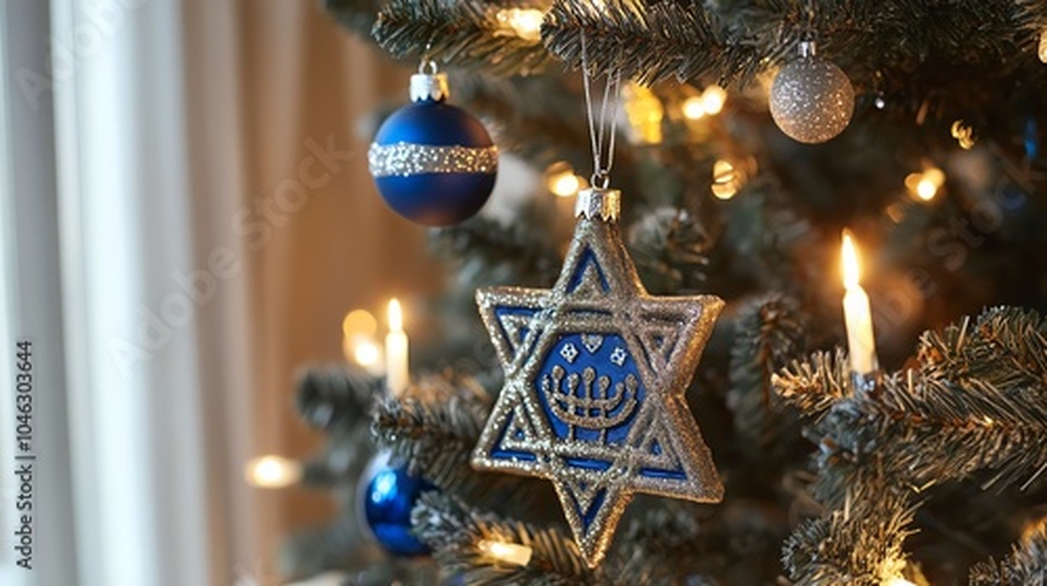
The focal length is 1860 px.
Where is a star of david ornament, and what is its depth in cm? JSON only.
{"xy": [597, 381], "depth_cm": 67.5}
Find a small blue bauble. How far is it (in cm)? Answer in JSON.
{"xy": [434, 158], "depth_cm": 72.0}
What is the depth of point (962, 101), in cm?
72.5
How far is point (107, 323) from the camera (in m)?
0.87
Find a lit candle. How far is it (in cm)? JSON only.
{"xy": [857, 312], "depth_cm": 69.3}
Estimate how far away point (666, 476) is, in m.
0.67
